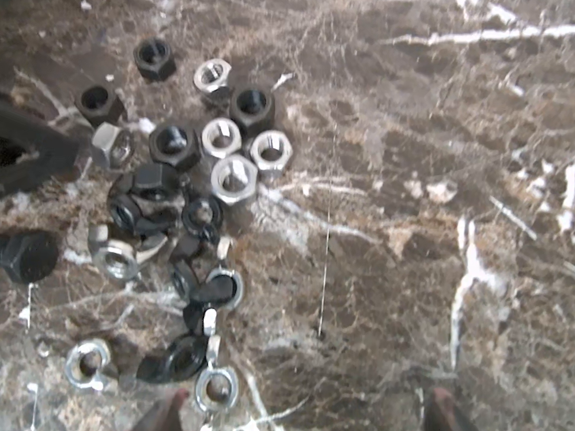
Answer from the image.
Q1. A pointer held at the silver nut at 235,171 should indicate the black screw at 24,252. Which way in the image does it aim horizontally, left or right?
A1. left

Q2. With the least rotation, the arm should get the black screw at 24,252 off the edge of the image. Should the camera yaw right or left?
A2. right

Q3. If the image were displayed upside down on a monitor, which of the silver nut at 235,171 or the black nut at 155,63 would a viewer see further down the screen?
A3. the black nut

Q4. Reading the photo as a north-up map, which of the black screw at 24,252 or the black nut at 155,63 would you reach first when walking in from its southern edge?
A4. the black screw

